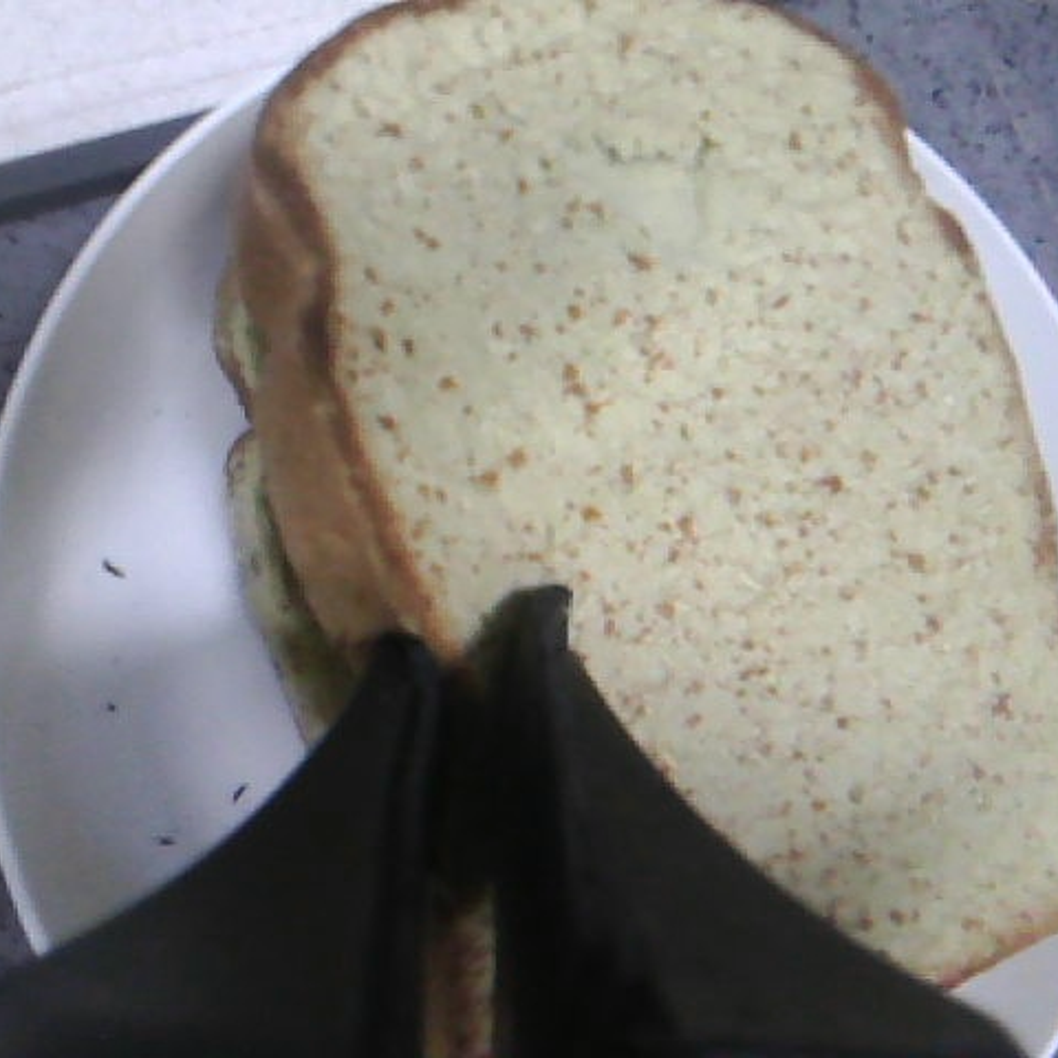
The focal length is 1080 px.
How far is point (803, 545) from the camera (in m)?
0.137
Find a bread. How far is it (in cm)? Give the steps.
Position in the image: (706, 397)
Edge pixels: (273, 634), (1016, 375)
Apparent span = sqrt((1016 - 273)^2 + (634 - 375)^2) = 787 px
Physical span: about 10.8 cm
Depth = focal length * physical span / apparent span = 1080 * 10.8 / 787 = 14.8 cm
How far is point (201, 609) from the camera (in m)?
0.147
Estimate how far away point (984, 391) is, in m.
0.150
